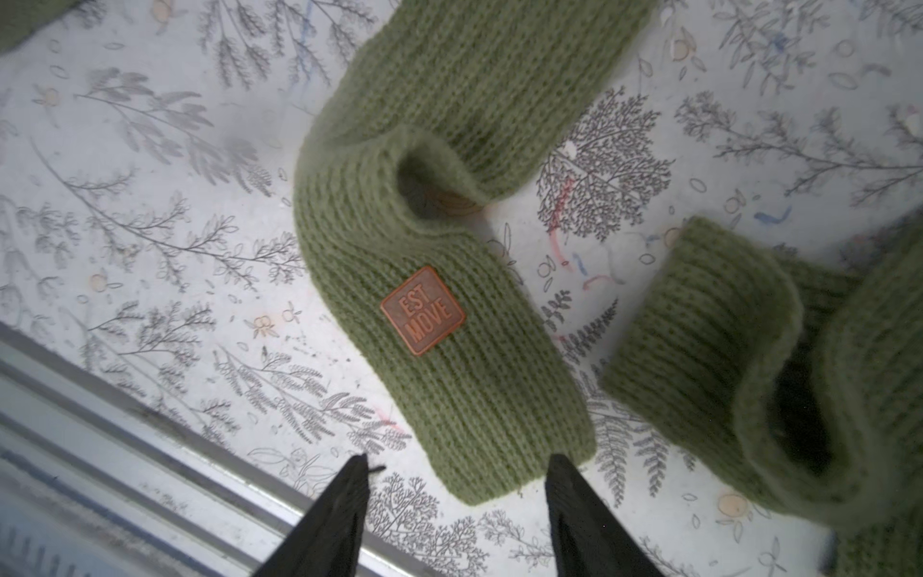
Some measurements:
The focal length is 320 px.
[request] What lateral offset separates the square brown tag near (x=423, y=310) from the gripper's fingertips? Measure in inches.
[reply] 0.7 in left, roughly.
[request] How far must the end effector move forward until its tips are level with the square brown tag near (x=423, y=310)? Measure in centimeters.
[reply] 6.9 cm forward.
